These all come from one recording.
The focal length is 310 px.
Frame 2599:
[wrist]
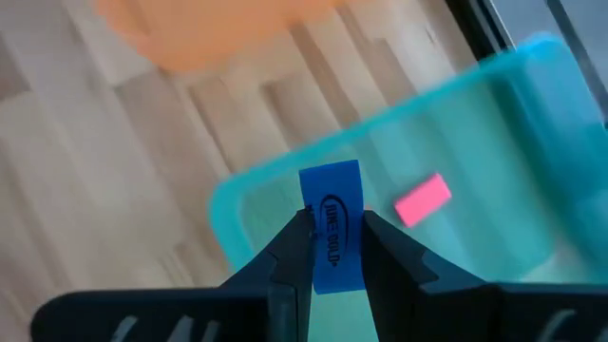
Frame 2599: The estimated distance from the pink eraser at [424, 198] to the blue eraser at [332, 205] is 0.167 m.
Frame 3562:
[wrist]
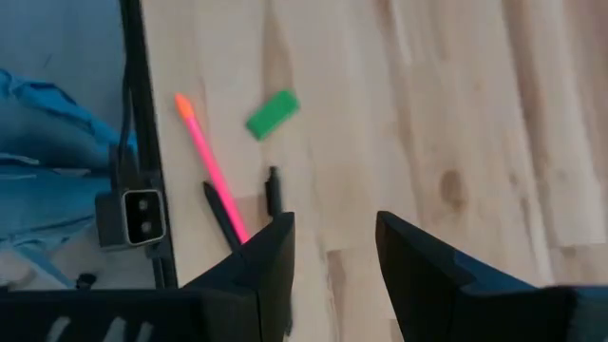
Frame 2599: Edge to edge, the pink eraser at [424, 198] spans 0.024 m.
